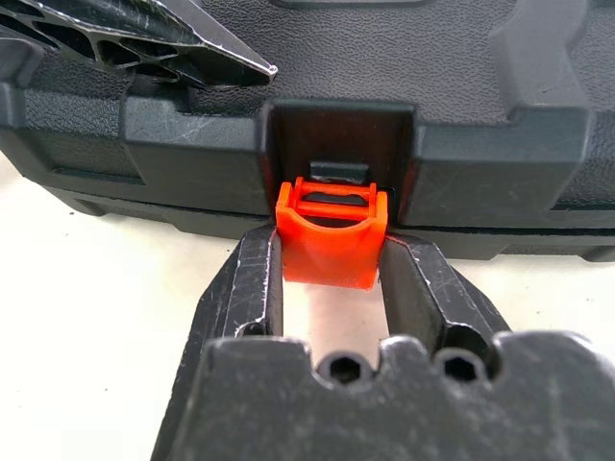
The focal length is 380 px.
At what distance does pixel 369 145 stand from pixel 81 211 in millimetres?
116

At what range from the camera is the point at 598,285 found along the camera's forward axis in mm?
126

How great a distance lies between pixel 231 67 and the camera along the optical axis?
0.086 meters

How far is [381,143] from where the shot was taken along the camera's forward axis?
9.6 centimetres

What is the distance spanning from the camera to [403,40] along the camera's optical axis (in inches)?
4.08

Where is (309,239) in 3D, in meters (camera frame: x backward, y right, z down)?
(-0.090, 0.001, 0.003)

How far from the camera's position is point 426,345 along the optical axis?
0.066 metres

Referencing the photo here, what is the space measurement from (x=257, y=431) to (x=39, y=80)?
110mm

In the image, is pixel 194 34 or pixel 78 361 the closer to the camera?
pixel 194 34

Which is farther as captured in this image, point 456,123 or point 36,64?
point 36,64

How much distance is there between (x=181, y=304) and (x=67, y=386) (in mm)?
42

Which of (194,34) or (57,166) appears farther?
(57,166)

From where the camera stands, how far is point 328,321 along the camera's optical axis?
0.124 m

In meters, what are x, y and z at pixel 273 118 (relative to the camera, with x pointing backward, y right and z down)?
(-0.094, -0.007, -0.027)

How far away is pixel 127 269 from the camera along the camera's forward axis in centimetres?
13.9

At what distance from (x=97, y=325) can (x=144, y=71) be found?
0.288ft

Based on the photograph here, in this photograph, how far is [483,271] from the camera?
12.8 centimetres

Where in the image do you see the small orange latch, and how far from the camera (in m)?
(331, 241), 0.089 m
